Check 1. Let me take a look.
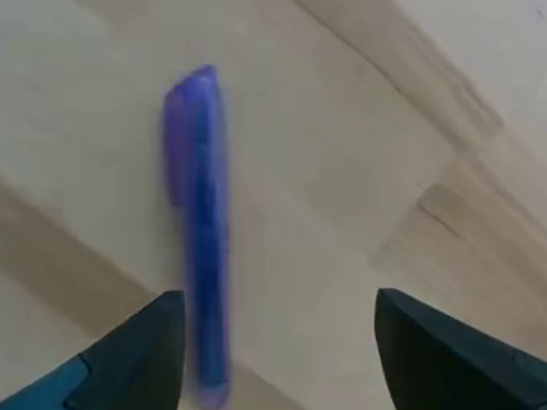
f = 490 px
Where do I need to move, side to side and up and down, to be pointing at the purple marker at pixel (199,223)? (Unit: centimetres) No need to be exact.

Left by 2 centimetres, then up by 1 centimetre.

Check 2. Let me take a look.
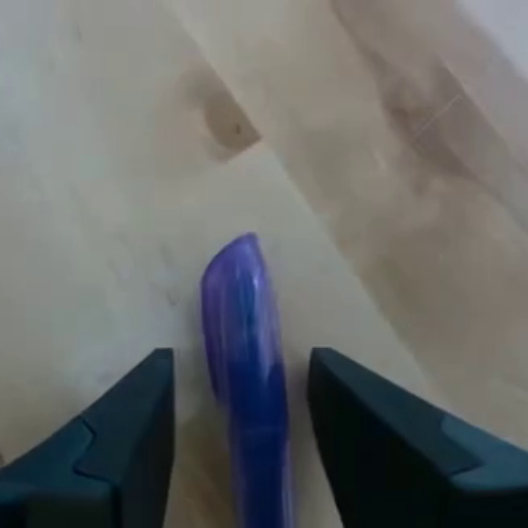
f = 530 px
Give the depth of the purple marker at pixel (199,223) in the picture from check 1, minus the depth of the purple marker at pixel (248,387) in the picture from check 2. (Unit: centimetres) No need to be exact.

3 centimetres.

